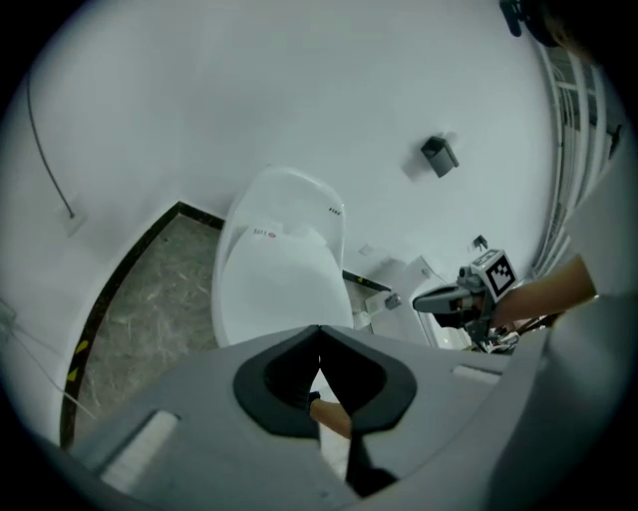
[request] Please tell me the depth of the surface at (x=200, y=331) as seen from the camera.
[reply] 0.520 metres
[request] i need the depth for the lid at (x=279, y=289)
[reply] 0.371 metres
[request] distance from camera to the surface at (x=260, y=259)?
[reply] 0.380 metres
